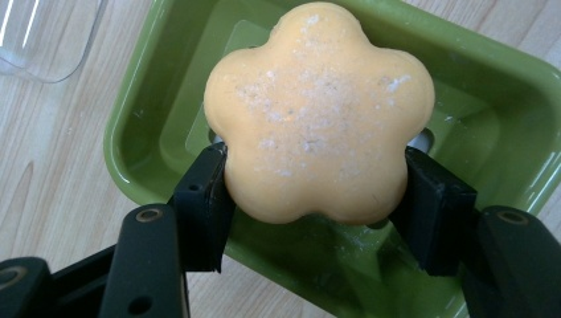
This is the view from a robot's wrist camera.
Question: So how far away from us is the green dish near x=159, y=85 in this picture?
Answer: The green dish near x=159, y=85 sits about 9 cm away.

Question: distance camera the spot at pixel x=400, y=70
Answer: Roughly 7 cm from the viewpoint.

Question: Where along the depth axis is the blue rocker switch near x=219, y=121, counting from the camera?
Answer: This image doesn't seem to have a blue rocker switch in it.

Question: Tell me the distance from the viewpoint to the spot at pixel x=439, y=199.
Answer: The spot at pixel x=439, y=199 sits about 7 cm away.

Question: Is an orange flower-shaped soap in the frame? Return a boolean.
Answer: true

